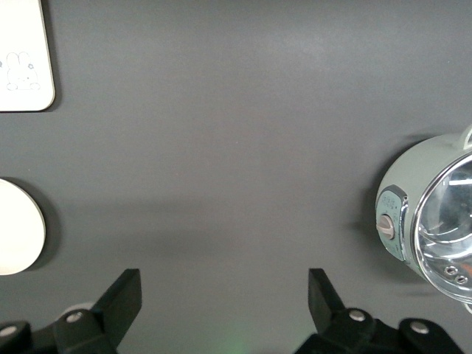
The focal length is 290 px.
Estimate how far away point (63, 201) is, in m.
0.545
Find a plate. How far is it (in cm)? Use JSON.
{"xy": [18, 227], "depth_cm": 55.2}
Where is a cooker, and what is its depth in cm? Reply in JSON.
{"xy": [431, 217], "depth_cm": 50.5}
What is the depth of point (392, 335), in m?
0.100
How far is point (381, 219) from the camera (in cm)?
47.3
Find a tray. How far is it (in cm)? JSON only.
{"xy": [26, 55], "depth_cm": 48.4}
